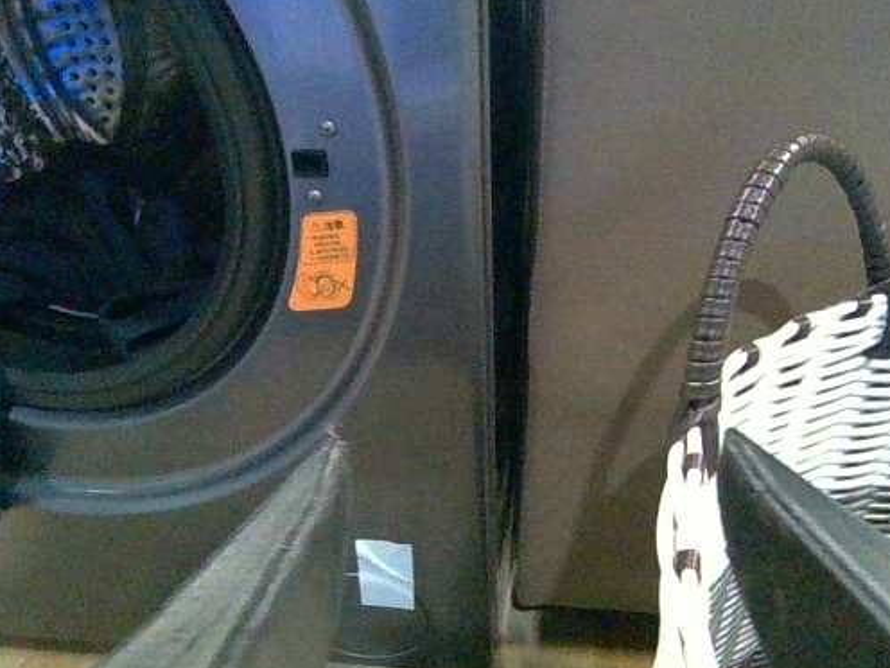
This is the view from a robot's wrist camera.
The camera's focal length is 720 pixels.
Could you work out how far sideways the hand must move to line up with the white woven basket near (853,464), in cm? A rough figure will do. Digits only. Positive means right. 19
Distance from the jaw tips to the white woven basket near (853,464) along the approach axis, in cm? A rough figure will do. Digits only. 19
